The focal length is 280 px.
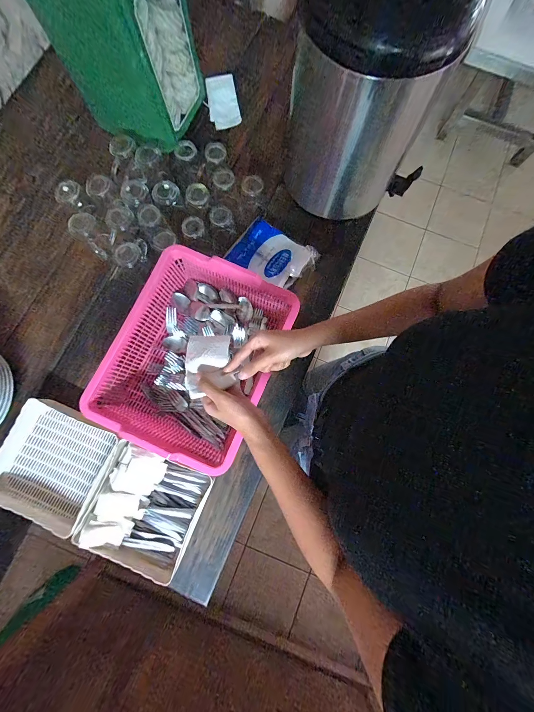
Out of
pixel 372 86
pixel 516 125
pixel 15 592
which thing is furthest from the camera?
pixel 516 125

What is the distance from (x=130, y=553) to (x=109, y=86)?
101.8cm

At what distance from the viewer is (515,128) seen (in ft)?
4.782

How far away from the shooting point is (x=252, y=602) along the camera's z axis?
1.108 m

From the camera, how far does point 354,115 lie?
0.443 meters

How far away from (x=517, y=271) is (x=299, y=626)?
4.554ft

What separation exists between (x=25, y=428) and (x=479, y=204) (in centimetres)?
217.9

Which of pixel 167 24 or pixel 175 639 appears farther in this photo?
pixel 175 639

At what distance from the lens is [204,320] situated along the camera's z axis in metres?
0.656

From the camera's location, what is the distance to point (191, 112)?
758 millimetres

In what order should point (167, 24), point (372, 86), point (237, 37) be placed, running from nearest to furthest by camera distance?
point (372, 86) < point (167, 24) < point (237, 37)

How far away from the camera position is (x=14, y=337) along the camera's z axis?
0.672 metres

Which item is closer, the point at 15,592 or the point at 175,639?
the point at 175,639

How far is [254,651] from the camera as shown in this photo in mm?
975

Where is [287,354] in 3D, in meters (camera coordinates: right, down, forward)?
(0.030, -0.002, 0.431)

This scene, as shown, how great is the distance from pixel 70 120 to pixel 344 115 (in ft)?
2.470

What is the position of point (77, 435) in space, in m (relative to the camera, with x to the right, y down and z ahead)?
(-0.427, 0.179, 0.642)

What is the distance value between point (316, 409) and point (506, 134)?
1.985 metres

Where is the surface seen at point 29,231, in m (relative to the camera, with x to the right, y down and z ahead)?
(-0.594, -0.310, 0.711)

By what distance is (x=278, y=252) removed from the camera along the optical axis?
680 millimetres

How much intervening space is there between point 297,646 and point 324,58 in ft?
5.280

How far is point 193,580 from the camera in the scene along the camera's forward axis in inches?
23.00

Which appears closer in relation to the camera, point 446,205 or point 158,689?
point 158,689
